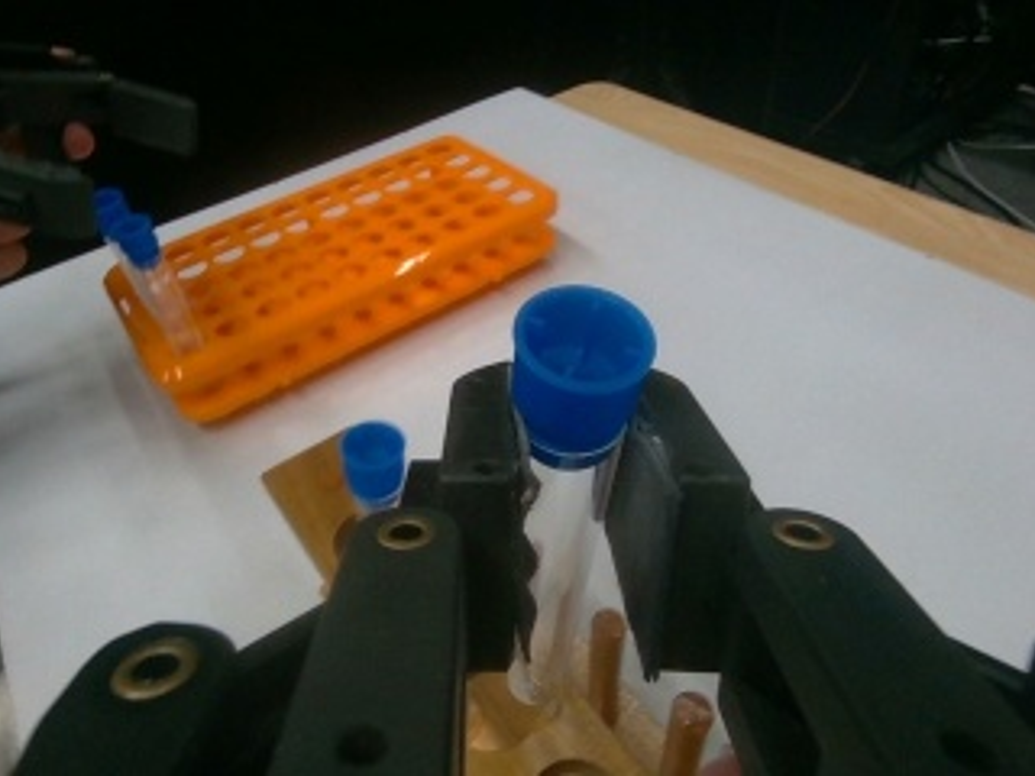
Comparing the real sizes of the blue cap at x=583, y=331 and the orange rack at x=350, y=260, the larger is the orange rack.
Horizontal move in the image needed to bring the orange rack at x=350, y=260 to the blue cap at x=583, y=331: right.
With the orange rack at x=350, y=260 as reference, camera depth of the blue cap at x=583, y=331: closer.
